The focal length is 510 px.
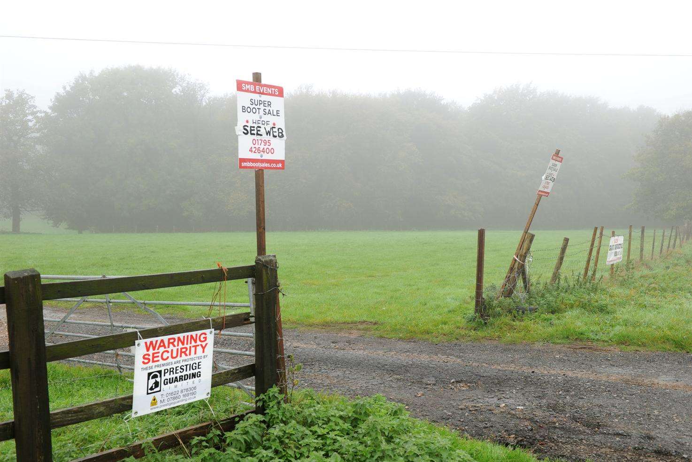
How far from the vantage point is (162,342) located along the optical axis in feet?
13.1

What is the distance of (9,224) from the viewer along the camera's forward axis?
77062 mm

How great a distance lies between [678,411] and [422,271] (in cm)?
1357

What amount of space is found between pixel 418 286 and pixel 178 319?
700cm

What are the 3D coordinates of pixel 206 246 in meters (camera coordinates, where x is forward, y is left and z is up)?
(29.91, 8.20, -0.94)

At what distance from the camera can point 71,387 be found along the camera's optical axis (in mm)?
6344

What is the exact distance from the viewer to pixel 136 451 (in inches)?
148

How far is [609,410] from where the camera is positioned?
5.77m

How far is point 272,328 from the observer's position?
470 centimetres

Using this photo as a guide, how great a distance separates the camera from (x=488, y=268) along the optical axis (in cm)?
2006

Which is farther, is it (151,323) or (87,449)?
(151,323)

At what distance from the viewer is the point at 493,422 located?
5.48 metres

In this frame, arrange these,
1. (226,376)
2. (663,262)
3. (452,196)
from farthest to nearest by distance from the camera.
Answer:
(452,196) > (663,262) > (226,376)

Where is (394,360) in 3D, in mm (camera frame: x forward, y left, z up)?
(7945, -758, -2021)

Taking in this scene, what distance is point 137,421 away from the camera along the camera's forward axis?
4699 millimetres

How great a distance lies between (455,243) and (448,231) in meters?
21.0

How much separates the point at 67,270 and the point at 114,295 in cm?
657

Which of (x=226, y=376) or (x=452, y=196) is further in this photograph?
(x=452, y=196)

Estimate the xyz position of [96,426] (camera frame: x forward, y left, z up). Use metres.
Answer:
(4.79, 2.35, -1.84)

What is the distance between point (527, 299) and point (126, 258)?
1850cm

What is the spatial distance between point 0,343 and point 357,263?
1461 centimetres

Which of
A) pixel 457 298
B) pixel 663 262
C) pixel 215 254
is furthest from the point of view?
pixel 215 254
